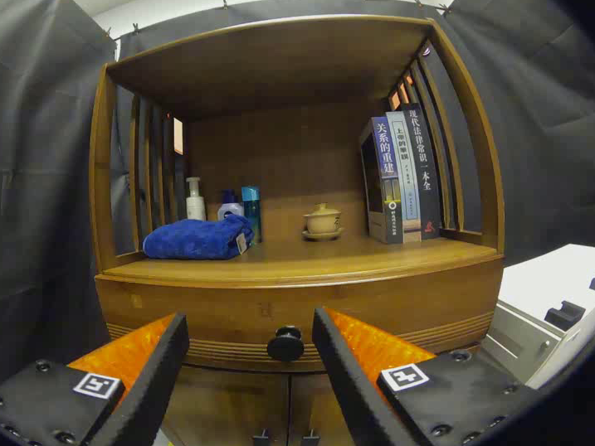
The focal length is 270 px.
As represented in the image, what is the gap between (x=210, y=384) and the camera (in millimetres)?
248

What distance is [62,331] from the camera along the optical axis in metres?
0.591

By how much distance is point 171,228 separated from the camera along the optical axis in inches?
18.01

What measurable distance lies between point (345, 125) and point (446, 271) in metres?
0.537

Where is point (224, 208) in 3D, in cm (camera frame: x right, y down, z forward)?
(-17.2, -3.9, 62.7)

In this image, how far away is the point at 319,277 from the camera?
0.292 meters

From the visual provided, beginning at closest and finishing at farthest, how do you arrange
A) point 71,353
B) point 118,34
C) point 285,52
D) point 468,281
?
point 468,281 → point 285,52 → point 71,353 → point 118,34

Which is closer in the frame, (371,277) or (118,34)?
(371,277)

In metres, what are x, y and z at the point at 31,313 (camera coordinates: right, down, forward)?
(-0.786, 0.355, 0.484)

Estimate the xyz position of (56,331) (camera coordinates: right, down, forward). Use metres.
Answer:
(-0.767, 0.447, 0.563)

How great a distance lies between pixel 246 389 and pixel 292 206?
51.2cm

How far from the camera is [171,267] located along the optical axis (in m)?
0.357

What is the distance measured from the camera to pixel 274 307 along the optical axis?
0.279m

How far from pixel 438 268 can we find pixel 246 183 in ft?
1.769

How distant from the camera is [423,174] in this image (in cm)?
45.4

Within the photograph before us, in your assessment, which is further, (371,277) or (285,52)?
(285,52)

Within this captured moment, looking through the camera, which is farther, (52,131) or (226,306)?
(52,131)

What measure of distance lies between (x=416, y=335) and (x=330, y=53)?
53.6cm

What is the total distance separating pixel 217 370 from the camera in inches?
11.05

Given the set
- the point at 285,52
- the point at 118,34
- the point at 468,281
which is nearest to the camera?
the point at 468,281

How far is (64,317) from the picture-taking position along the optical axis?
0.617 m

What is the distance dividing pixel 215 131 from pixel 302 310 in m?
0.618

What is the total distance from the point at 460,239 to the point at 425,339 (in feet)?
0.676
